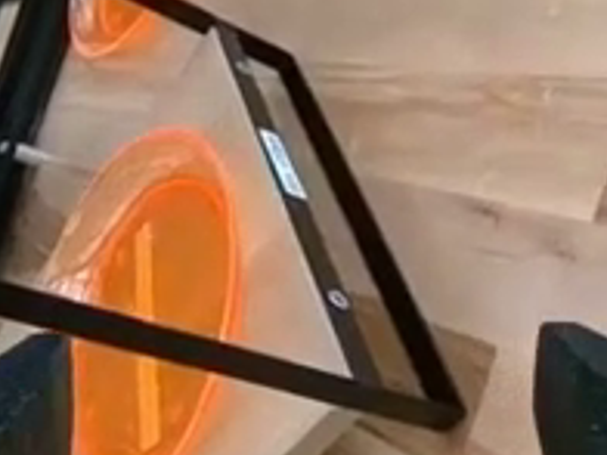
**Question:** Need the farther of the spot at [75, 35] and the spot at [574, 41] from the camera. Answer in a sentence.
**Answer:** The spot at [75, 35] is farther.

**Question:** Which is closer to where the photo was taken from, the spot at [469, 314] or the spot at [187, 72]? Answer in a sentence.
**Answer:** The nearer one is the spot at [469, 314].

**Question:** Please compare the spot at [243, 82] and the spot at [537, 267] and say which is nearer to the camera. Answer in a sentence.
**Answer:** The closer one is the spot at [537, 267].

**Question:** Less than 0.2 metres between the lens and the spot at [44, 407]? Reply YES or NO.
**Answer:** YES.

